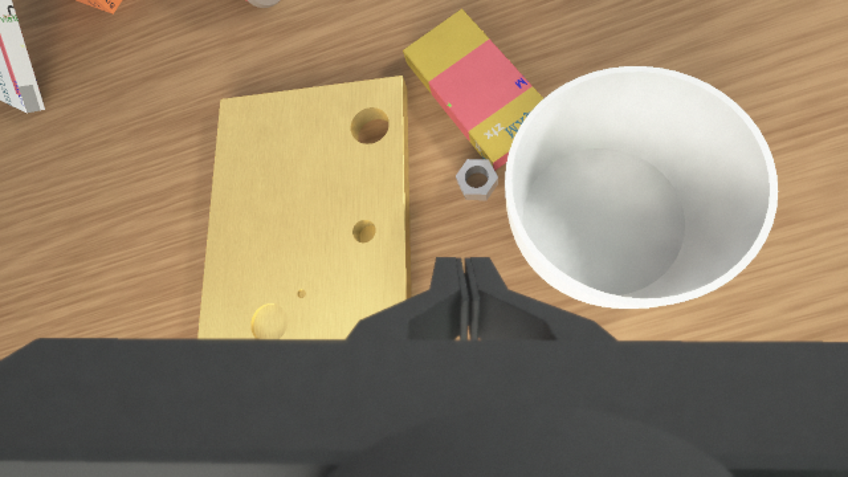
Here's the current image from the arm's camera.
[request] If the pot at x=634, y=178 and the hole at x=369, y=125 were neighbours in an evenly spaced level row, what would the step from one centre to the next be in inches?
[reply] 7 inches
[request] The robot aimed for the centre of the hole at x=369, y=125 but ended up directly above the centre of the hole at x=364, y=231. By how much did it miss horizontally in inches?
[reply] 3 inches
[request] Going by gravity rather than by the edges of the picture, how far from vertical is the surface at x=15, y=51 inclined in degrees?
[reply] 0 degrees
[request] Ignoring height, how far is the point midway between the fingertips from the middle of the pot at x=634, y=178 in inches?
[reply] 4 inches
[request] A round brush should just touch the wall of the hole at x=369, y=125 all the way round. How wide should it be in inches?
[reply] 1 inch
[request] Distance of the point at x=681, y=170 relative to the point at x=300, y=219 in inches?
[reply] 10 inches
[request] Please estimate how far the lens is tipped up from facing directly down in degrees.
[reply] 17 degrees
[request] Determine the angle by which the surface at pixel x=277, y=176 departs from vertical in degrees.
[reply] 90 degrees
